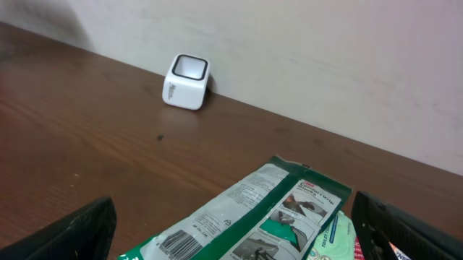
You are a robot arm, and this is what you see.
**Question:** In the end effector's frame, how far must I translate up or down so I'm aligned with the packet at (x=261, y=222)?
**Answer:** down by 14.0 centimeters

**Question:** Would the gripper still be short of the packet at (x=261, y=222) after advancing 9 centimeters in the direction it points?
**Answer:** yes

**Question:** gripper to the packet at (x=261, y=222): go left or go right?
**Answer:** right

